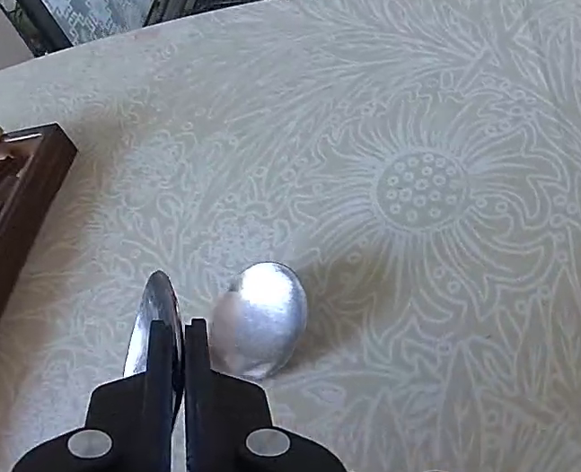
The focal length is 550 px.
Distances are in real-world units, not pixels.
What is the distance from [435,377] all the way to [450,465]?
3.5 centimetres

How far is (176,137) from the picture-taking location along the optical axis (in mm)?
330

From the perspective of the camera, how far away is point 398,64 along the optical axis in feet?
1.018

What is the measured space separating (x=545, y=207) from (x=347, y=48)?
167 millimetres

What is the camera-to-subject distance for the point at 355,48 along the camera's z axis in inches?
12.99

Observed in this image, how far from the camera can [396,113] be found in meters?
0.288

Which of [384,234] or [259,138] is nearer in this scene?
[384,234]

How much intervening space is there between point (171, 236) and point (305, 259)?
77mm

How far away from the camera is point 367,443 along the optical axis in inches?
7.71

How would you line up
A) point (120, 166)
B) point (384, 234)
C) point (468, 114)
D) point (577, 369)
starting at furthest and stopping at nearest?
point (120, 166) > point (468, 114) > point (384, 234) > point (577, 369)

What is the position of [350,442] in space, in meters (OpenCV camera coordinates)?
(0.025, 0.078, 0.198)

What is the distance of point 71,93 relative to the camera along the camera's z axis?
15.97 inches

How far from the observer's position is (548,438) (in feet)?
0.577

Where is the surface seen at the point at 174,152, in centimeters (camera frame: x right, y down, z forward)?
(-6.9, -5.0, 32.3)

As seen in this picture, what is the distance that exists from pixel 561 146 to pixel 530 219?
46mm

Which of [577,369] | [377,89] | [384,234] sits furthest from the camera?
[377,89]

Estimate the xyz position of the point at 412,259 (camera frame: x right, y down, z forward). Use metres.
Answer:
(0.053, 0.011, 0.236)

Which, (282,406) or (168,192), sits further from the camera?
(168,192)

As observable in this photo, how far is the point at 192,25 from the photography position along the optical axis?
0.407 metres

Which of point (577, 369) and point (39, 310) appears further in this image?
point (39, 310)

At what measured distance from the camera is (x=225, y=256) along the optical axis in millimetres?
266

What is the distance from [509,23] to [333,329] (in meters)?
0.217

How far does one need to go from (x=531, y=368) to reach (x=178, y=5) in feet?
5.021
